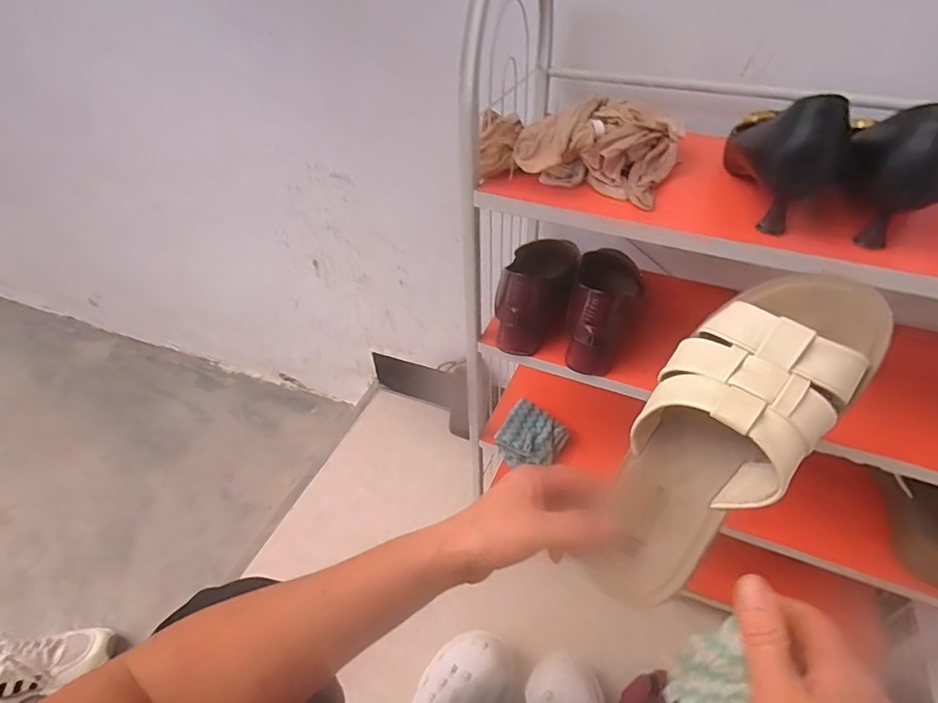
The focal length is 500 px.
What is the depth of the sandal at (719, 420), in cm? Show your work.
Endpoints: (843, 279), (606, 591)
Actual span ≈ 24.0 cm
Span in pixels = √((843 − 606)² + (591 − 279)²) = 392 px
Distance = focal length × actual span ÷ span in pixels = 500 × 24.0 ÷ 392 = 30.6 cm
